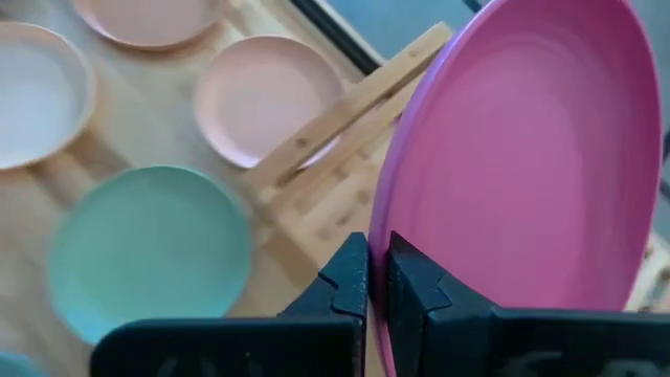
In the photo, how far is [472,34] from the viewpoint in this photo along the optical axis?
10.6cm

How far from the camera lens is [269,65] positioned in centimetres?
47.8

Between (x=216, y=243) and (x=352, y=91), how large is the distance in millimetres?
244

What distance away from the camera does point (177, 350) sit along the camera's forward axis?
0.034 metres

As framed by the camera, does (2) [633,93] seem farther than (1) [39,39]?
No

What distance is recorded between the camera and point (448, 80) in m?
0.116

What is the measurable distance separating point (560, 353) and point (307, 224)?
1.269 feet

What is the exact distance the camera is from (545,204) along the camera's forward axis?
6.27 inches

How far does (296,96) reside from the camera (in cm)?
47.3

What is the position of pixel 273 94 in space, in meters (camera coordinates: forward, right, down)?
(0.468, -0.094, -0.130)

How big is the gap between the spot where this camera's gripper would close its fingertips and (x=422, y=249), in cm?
2.6

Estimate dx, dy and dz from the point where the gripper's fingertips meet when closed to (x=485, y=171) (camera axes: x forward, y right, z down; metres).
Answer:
(0.030, 0.048, -0.026)

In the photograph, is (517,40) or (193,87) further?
(193,87)

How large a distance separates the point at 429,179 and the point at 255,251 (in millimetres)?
328

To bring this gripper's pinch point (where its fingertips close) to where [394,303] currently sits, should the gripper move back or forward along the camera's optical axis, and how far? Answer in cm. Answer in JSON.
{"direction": "back", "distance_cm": 2.8}

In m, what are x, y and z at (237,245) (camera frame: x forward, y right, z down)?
(0.391, -0.121, 0.065)

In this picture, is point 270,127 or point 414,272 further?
point 270,127

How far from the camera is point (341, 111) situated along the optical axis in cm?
29.4

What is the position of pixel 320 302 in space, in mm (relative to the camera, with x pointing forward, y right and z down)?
(63, -4, 21)

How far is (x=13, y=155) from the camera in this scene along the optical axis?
385mm

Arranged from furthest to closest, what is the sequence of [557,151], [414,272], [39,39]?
[39,39]
[557,151]
[414,272]

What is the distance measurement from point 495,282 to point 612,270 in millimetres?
77

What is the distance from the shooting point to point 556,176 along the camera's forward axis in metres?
0.160

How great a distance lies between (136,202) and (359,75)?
340 millimetres

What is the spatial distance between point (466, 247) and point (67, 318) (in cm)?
39.0

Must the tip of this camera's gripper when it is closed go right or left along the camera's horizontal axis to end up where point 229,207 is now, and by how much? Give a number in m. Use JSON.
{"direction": "left", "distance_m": 0.140}

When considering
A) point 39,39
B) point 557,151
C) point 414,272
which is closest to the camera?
point 414,272
